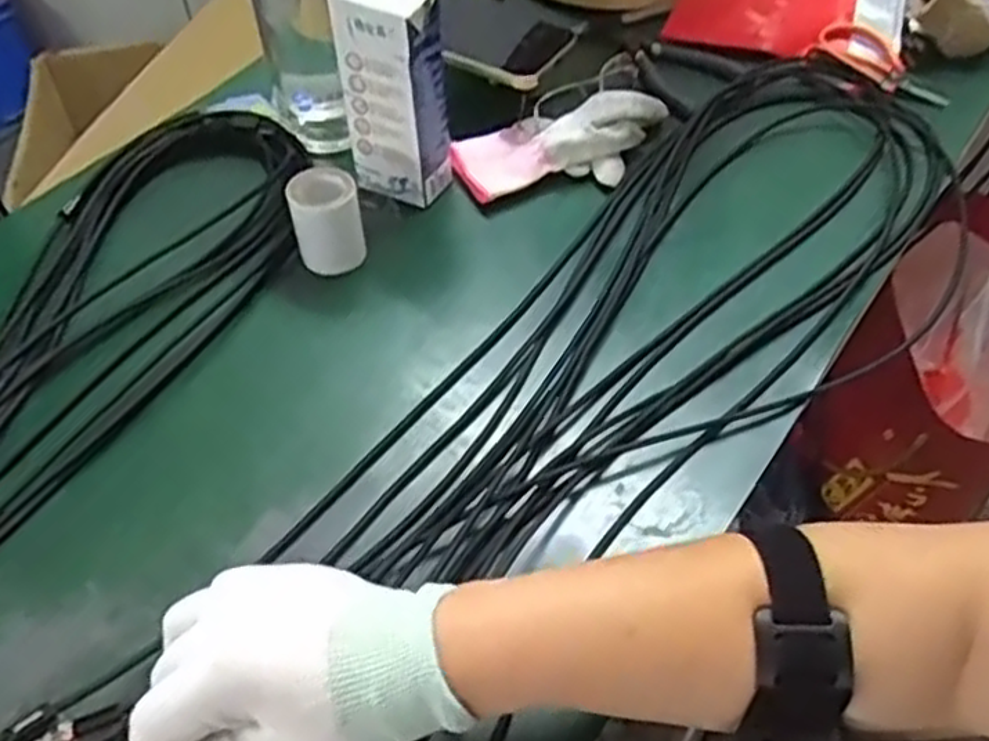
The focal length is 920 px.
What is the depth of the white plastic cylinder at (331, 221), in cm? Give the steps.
Edges: (314, 166), (342, 275)
Physical size across the view ≈ 7.1 cm
Size in the image = sqrt((342 - 314)^2 + (275 - 166)^2) = 113 px
Depth = focal length * physical size / size in the image = 920 * 7.1 / 113 = 57.8 cm
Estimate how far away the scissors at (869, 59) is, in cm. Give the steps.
Edges: (818, 39), (949, 102)
Physical size across the view ≈ 11.3 cm
Size in the image = sqrt((949 - 818)^2 + (102 - 39)^2) = 145 px
Depth = focal length * physical size / size in the image = 920 * 11.3 / 145 = 71.7 cm
